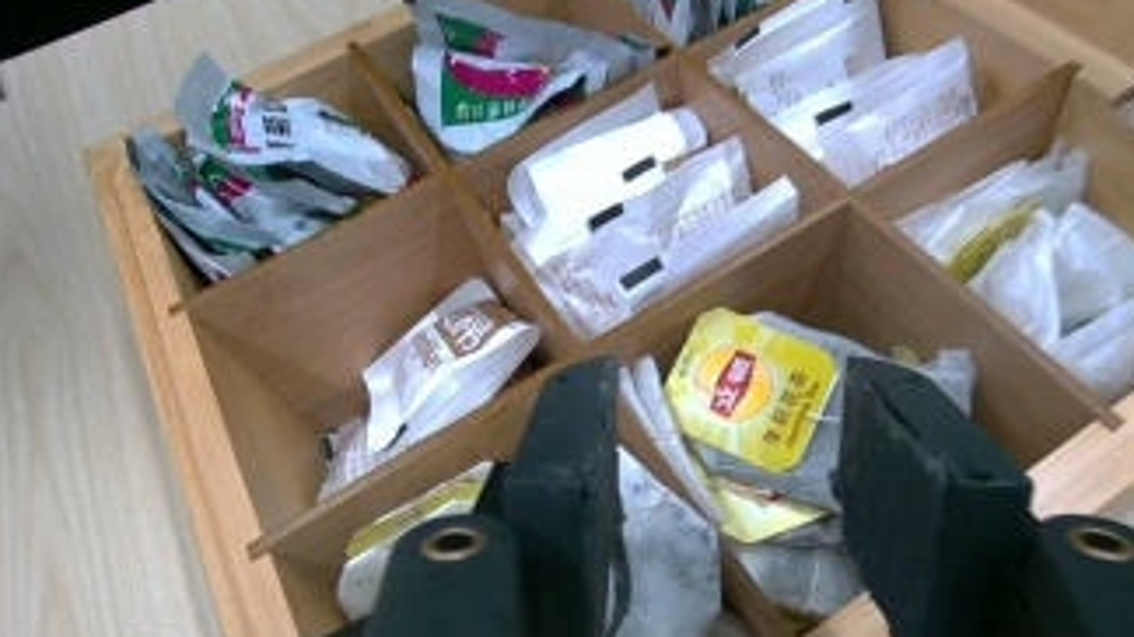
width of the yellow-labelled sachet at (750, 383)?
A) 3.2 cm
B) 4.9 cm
A
